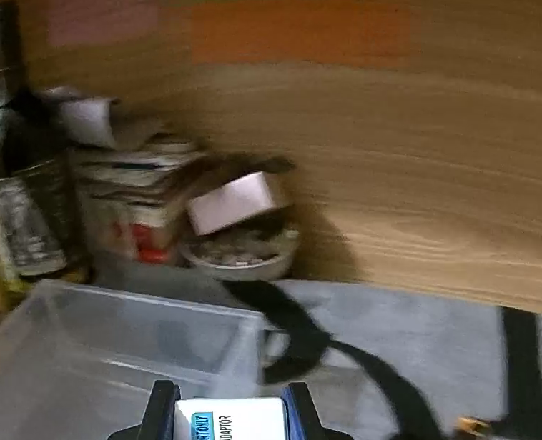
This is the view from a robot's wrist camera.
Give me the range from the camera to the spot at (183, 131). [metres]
The spot at (183, 131) lies at roughly 0.453 m from the camera.
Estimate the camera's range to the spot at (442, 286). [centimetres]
Looking through the camera, the spot at (442, 286) is about 43.5 cm away.
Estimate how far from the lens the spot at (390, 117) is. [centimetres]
In camera coordinates, the spot at (390, 117) has a depth of 38.9 cm.
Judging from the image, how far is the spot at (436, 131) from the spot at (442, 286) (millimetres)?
The spot at (436, 131) and the spot at (442, 286) are 160 mm apart.
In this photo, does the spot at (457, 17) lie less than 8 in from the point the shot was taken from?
nope
